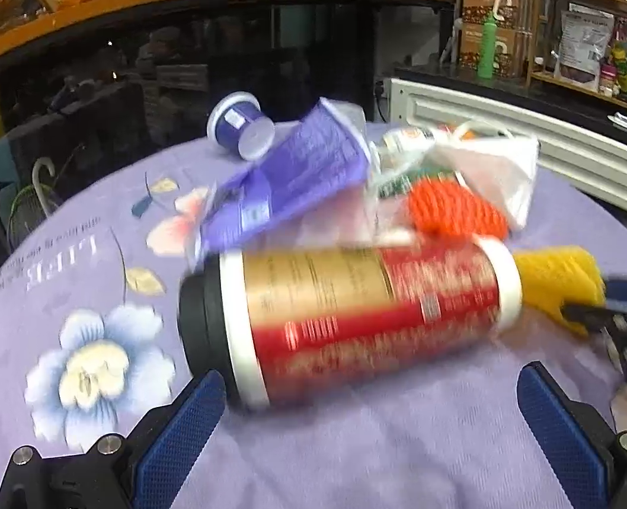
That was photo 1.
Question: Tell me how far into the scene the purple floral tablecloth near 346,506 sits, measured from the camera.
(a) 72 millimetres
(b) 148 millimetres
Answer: b

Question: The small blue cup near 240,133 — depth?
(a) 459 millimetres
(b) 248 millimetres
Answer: a

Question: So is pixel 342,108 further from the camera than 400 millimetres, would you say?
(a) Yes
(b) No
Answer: b

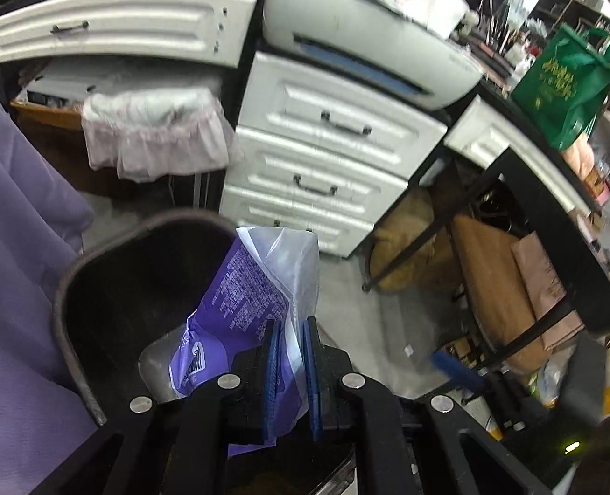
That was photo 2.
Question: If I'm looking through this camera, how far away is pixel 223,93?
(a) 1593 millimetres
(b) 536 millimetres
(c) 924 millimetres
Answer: b

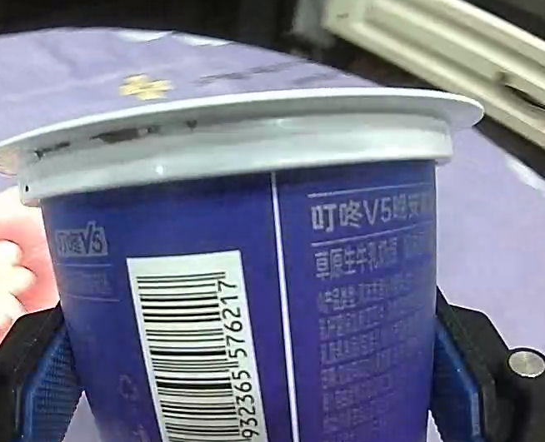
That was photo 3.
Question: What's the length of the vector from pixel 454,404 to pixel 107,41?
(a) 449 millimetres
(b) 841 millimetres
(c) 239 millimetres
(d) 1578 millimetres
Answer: a

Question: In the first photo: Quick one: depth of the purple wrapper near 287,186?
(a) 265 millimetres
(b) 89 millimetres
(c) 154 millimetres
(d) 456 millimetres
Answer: a

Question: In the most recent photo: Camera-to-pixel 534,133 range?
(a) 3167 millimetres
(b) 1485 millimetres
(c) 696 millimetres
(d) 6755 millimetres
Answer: c

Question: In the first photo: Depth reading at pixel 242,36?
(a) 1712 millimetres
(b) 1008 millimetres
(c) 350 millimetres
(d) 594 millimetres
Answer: a

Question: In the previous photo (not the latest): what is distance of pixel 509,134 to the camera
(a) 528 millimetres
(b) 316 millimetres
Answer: a

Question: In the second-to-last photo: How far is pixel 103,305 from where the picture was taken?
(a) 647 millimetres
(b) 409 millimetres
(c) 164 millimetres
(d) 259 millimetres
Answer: d

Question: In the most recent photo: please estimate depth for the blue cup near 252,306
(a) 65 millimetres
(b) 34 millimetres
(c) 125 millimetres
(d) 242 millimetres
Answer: a

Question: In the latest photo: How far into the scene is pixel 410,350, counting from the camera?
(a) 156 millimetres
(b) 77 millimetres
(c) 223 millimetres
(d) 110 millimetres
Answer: b

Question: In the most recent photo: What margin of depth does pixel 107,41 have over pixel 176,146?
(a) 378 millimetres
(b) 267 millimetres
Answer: a

